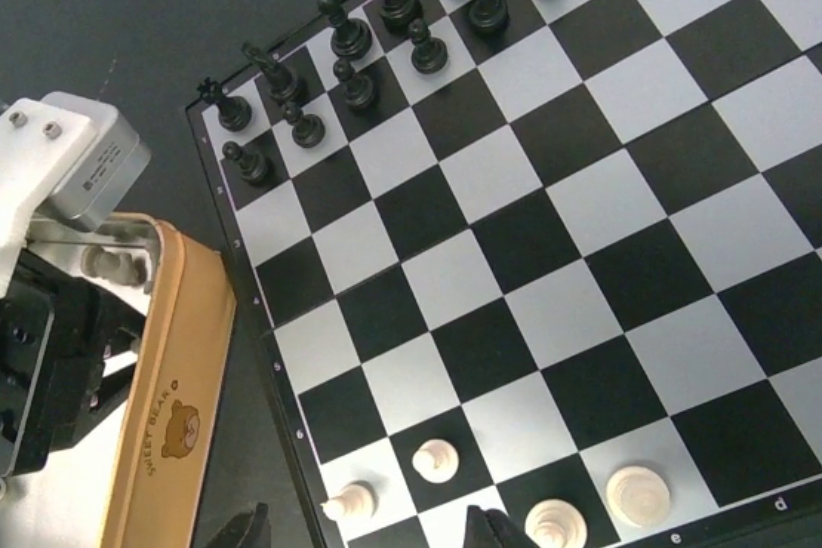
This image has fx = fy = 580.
What would you say the width of the white pawn at <437, 456> is, in m?
0.016 m.

How distant is the small black-and-white chequered board at <550, 262> from the white pawn at <437, 456>, in m?
0.084 m.

